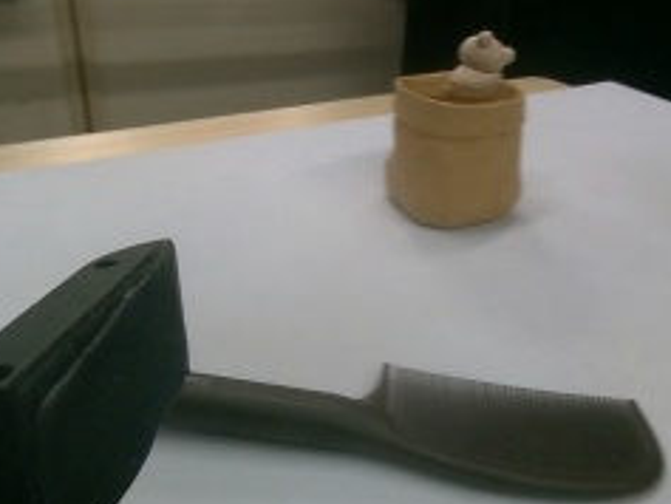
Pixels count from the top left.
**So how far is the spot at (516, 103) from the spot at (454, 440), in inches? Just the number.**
7.9

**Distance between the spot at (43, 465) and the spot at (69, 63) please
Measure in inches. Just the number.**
59.3

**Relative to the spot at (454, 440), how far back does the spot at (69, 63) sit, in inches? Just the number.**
46.4

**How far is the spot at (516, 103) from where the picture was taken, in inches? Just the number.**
13.1

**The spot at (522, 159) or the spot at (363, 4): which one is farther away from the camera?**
spot at (363, 4)

